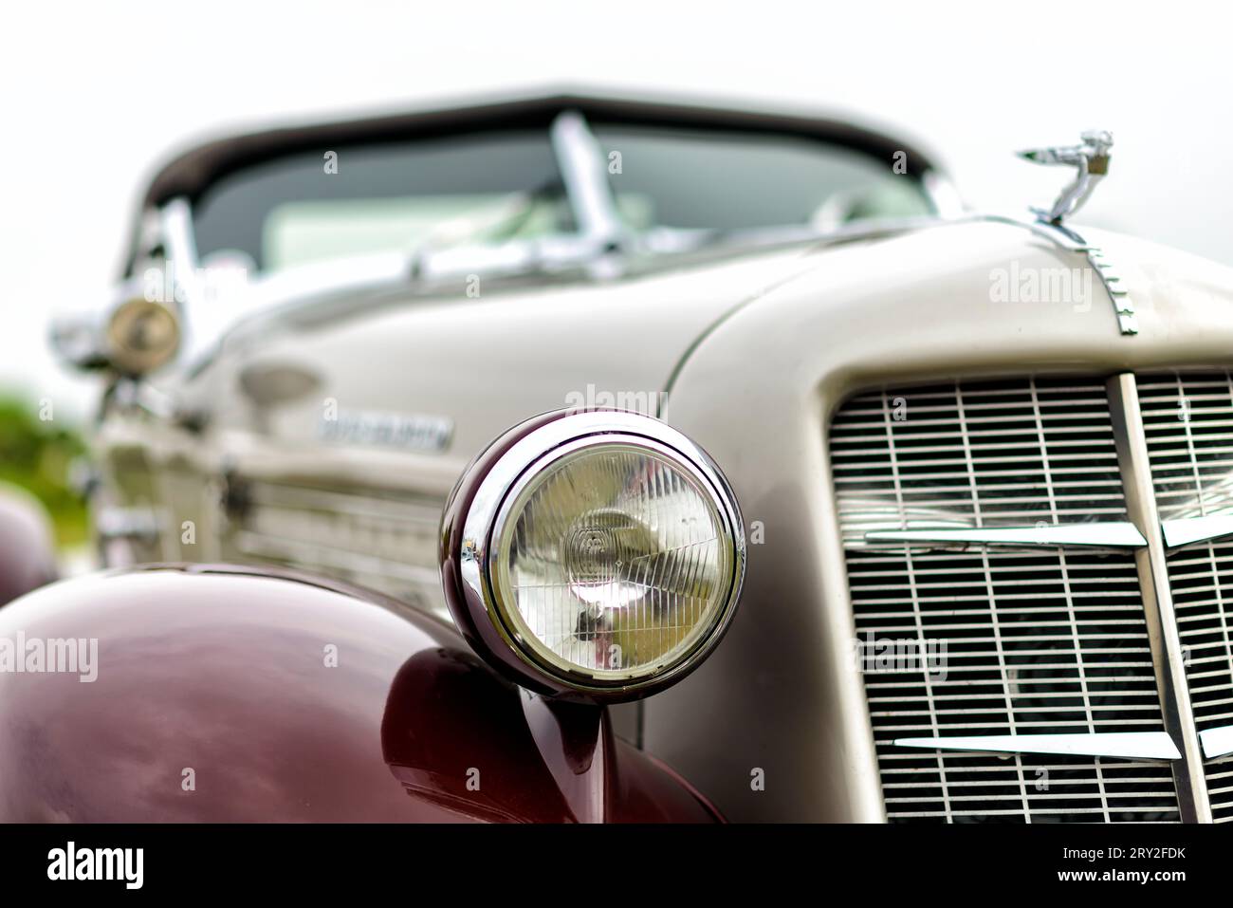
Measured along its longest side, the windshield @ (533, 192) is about 1.07 meters.
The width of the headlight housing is 0.25 meters.
